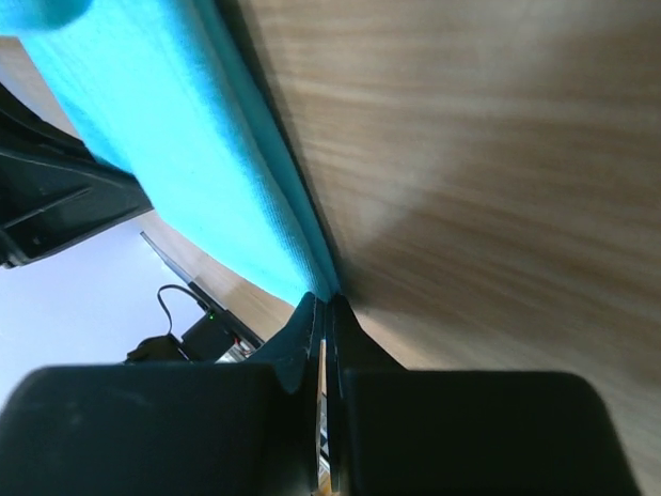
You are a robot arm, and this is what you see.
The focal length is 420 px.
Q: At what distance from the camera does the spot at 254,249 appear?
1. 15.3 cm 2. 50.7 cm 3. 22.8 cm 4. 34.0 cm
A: 1
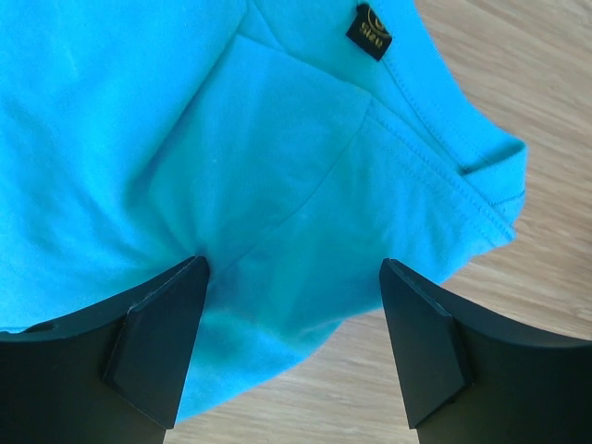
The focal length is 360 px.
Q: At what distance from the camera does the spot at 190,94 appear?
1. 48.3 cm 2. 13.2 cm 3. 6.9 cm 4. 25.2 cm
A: 2
